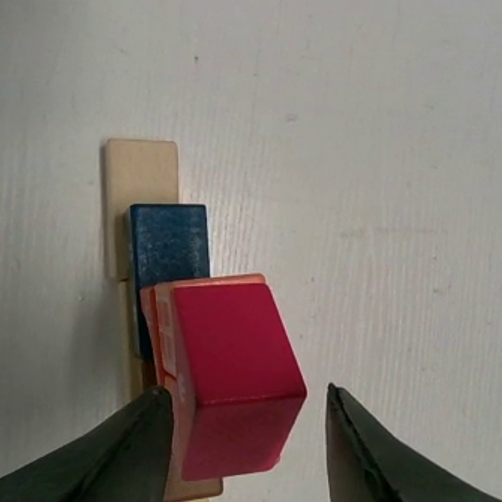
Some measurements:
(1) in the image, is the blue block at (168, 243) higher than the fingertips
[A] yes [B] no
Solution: A
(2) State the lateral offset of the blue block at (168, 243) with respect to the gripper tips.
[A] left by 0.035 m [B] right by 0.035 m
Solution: A
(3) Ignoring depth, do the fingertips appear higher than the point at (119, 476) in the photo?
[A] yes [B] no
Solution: A
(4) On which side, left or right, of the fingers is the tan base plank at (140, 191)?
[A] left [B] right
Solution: A
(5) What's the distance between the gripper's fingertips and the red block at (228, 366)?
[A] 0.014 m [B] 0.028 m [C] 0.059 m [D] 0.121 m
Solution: A
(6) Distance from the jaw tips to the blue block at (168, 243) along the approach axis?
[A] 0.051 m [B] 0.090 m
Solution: B
